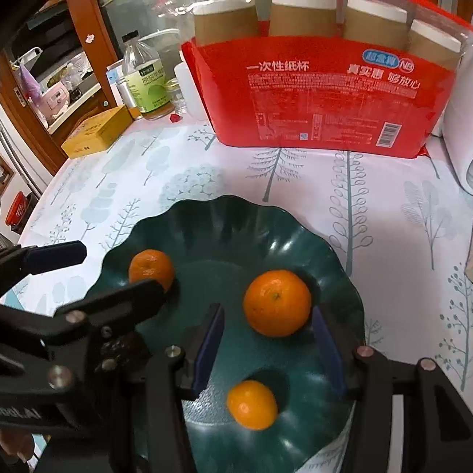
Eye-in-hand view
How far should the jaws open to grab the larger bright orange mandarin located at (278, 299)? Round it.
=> 4 centimetres.
